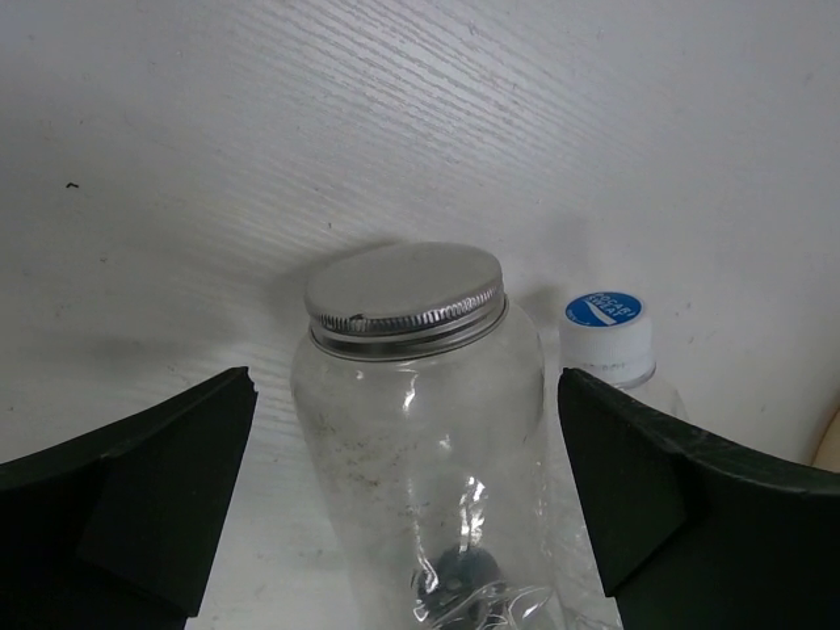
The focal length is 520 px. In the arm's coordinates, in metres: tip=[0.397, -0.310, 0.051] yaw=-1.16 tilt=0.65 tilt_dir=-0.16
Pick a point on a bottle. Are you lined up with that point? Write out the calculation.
Bottle: at (433, 324)
Spot straight below the gripper: (369, 336)
Offset right in the image ≈ 0.006 m
Offset up in the image ≈ 0.019 m
Image right, in the arm's axes = (cos(yaw), sin(yaw)) = (cos(-1.16), sin(-1.16)) = (0.399, -0.917)
Image up, in the arm's axes = (-sin(yaw), cos(yaw)) = (0.917, 0.399)
Move = offset right * image right + offset up * image up = 0.006 * (0.399, -0.917) + 0.019 * (0.917, 0.399) = (0.020, 0.002) m
Target = tip + move = (0.397, -0.310) + (0.020, 0.002) = (0.417, -0.308) m
Length of the move = sqrt(0.020^2 + 0.002^2) = 0.02010 m
Lined up (within 0.02 m)? 0.02010 >= 0.02, so no
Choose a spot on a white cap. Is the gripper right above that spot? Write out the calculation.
White cap: at (605, 327)
Spot straight below the gripper: (369, 336)
Offset right in the image ≈ 0.067 m
Offset up in the image ≈ 0.008 m
Image right, in the arm's axes = (cos(yaw), sin(yaw)) = (cos(-1.16), sin(-1.16)) = (0.399, -0.917)
Image up, in the arm's axes = (-sin(yaw), cos(yaw)) = (0.917, 0.399)
Move = offset right * image right + offset up * image up = 0.067 * (0.399, -0.917) + 0.008 * (0.917, 0.399) = (0.034, -0.058) m
Target = tip + move = (0.397, -0.310) + (0.034, -0.058) = (0.431, -0.368) m
Length of the move = sqrt(0.034^2 + (-0.058)^2) = 0.067 m
Lined up (within 0.02 m)? 0.067 >= 0.02, so no
